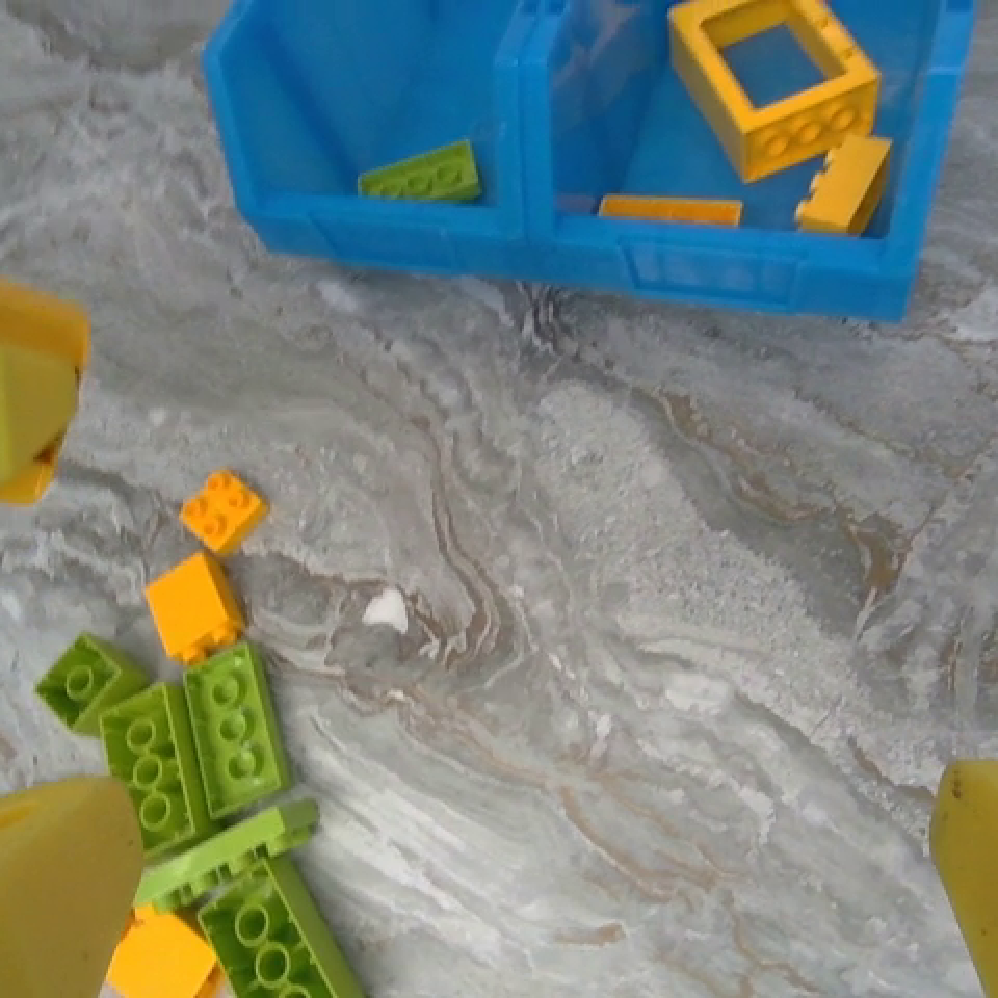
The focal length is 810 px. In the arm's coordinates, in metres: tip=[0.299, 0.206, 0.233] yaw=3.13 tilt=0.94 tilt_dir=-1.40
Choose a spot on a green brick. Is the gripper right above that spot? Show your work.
Green brick: at (271, 940)
Going straight down, the gripper lands at: (691, 877)
Error right in the picture ~ -0.149 m
Error up in the picture ~ -0.017 m
Picture right, in the arm's axes = (cos(yaw), sin(yaw)) = (cos(3.13), sin(3.13)) = (-1.000, 0.012)
Picture up, in the arm's axes = (-sin(yaw), cos(yaw)) = (-0.012, -1.000)
Move = error right * picture right + error up * picture up = -0.149 * (-1.000, 0.012) + (-0.017) * (-0.012, -1.000) = (0.149, 0.015) m
Target = tip + move = (0.299, 0.206) + (0.149, 0.015) = (0.448, 0.221) m
Length of the move = sqrt(0.149**2 + 0.015**2) = 0.150 m
Lined up (within 0.02 m)? 0.150 >= 0.02, so no
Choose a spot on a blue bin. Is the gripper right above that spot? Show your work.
Blue bin: at (562, 92)
Going straight down, the gripper lands at: (691, 877)
Error right in the picture ~ -0.011 m
Error up in the picture ~ 0.277 m
Picture right, in the arm's axes = (cos(yaw), sin(yaw)) = (cos(3.13), sin(3.13)) = (-1.000, 0.012)
Picture up, in the arm's axes = (-sin(yaw), cos(yaw)) = (-0.012, -1.000)
Move = error right * picture right + error up * picture up = -0.011 * (-1.000, 0.012) + 0.277 * (-0.012, -1.000) = (0.008, -0.277) m
Target = tip + move = (0.299, 0.206) + (0.008, -0.277) = (0.307, -0.071) m
Length of the move = sqrt(0.008**2 + (-0.277)**2) = 0.277 m
Lined up (within 0.02 m)? 0.277 >= 0.02, so no
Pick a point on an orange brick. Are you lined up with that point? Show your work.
Orange brick: at (194, 603)
Going straight down, the gripper lands at: (691, 877)
Error right in the picture ~ -0.201 m
Error up in the picture ~ 0.115 m
Picture right, in the arm's axes = (cos(yaw), sin(yaw)) = (cos(3.13), sin(3.13)) = (-1.000, 0.012)
Picture up, in the arm's axes = (-sin(yaw), cos(yaw)) = (-0.012, -1.000)
Move = error right * picture right + error up * picture up = -0.201 * (-1.000, 0.012) + 0.115 * (-0.012, -1.000) = (0.200, -0.117) m
Target = tip + move = (0.299, 0.206) + (0.200, -0.117) = (0.499, 0.089) m
Length of the move = sqrt(0.200**2 + (-0.117)**2) = 0.232 m
Lined up (within 0.02 m)? 0.232 >= 0.02, so no
